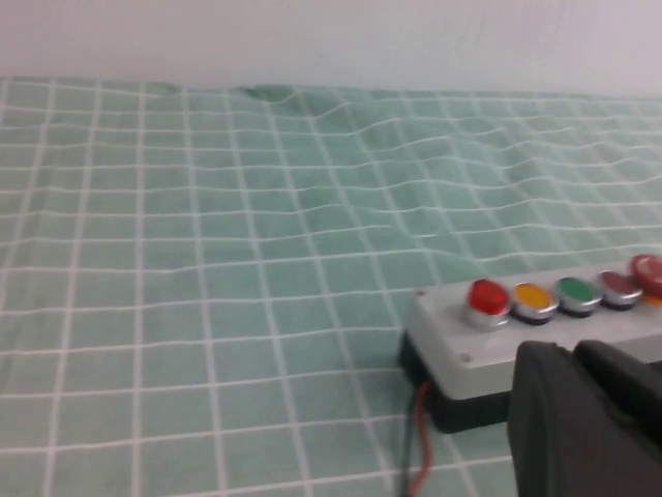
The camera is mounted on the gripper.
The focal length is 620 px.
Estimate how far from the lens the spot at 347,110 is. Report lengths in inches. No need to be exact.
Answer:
approx. 30 in
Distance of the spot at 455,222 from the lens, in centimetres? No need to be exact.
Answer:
approx. 59 cm
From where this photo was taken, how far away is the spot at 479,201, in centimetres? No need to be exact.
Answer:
approx. 63 cm
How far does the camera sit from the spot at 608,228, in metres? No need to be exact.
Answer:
approx. 0.61 m
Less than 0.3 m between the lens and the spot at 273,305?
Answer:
no
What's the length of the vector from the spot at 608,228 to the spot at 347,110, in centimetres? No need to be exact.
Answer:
approx. 32 cm
